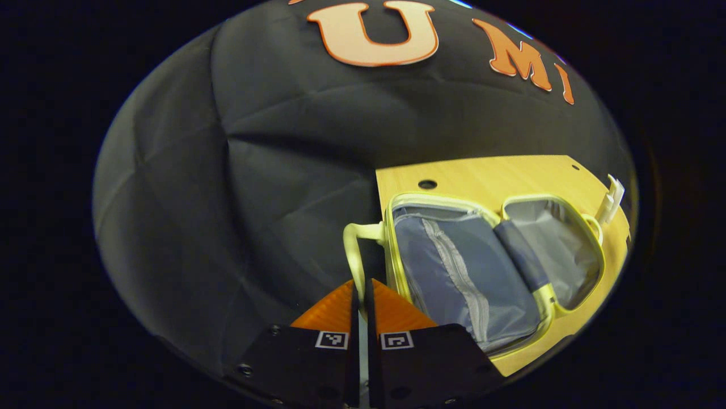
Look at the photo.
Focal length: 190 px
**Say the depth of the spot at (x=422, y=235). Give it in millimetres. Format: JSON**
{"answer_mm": 207}

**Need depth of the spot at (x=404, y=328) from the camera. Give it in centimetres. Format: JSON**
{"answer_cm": 7.3}

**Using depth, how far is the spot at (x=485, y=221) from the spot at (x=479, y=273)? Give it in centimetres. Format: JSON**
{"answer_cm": 10.3}

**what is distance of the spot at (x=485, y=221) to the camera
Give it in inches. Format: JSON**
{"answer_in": 8.9}

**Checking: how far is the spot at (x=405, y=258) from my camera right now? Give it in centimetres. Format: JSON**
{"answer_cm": 18.2}

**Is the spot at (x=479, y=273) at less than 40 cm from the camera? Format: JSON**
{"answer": true}

